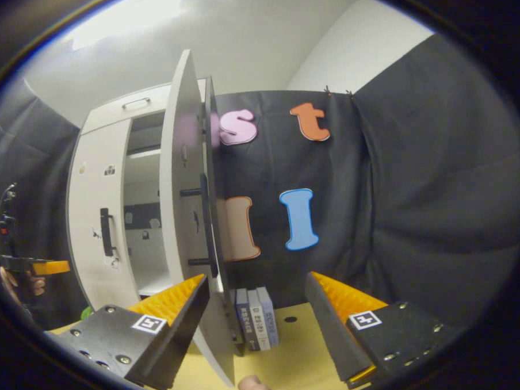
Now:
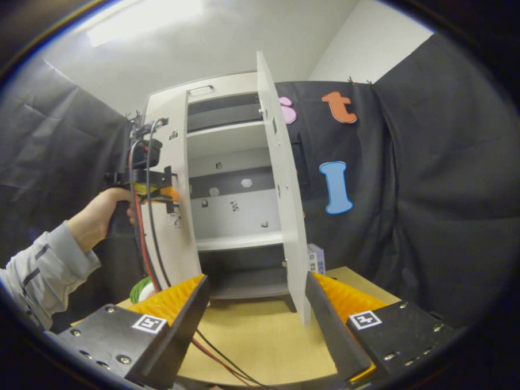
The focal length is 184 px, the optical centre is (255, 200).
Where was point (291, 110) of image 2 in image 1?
[251, 126]
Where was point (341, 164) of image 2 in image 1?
[307, 192]
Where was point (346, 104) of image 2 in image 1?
[318, 118]
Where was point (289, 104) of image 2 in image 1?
[249, 119]
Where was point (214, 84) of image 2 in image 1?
[151, 96]
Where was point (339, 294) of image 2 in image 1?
on the gripper
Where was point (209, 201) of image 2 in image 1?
[149, 232]
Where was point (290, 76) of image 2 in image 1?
[261, 87]
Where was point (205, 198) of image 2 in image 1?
[146, 230]
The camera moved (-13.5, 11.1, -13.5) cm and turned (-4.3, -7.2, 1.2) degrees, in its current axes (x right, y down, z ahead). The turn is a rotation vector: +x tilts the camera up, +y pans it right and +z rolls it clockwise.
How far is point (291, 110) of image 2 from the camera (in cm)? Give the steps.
Match in image 1: (251, 126)
Lens distortion: too large to triangulate
Estimated depth: about 96.6 cm
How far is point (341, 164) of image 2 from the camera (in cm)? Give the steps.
Match in image 1: (307, 192)
Lens distortion: too large to triangulate
Estimated depth: about 91.2 cm
